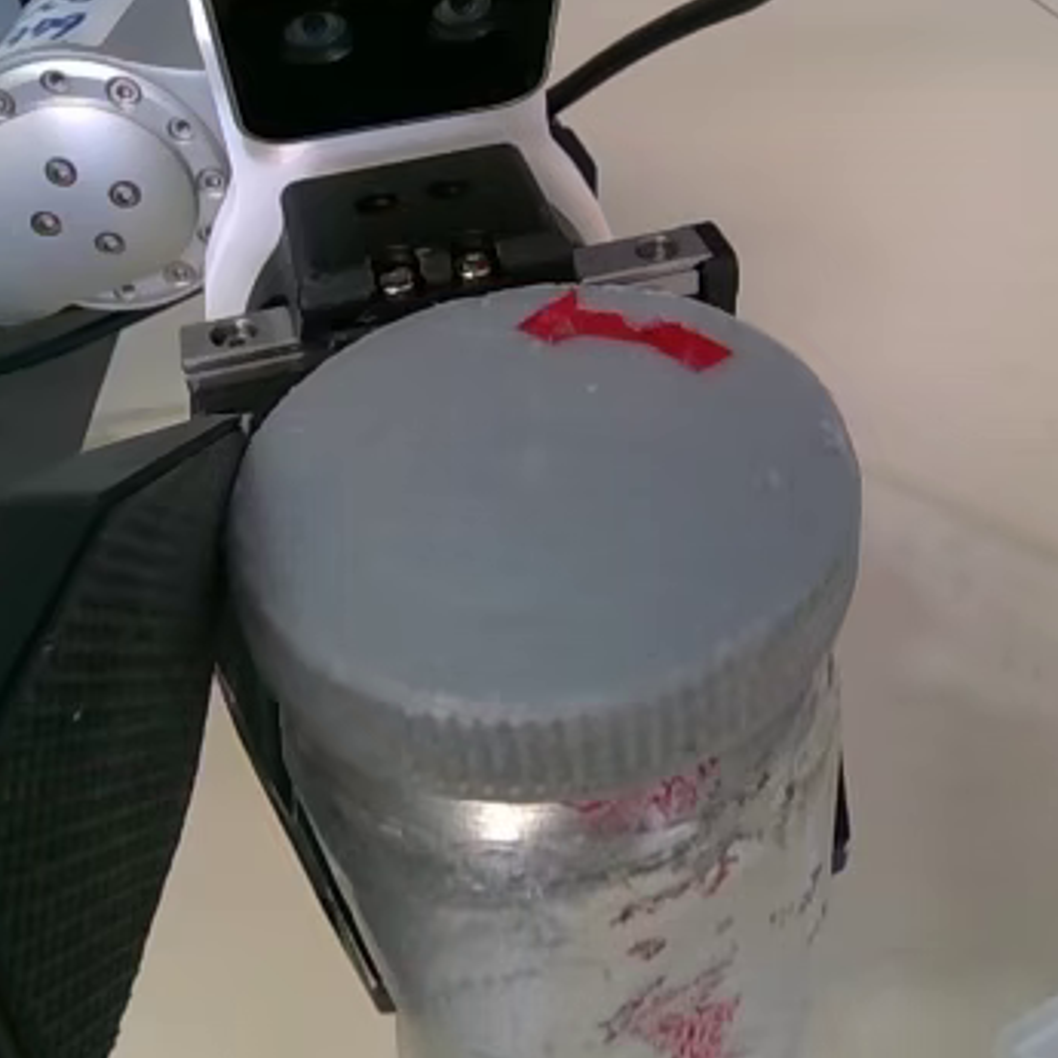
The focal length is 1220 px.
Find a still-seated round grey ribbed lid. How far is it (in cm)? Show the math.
Location: (547, 529)
Edge pixels: (231, 544), (857, 544)
Apparent span = 857 − 231 = 626 px
Actual span ≈ 4.6 cm
Depth = focal length × actual span / apparent span = 1220 × 4.6 / 626 = 9.0 cm
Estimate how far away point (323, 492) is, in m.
0.093
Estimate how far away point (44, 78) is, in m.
0.225
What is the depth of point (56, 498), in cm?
7.4
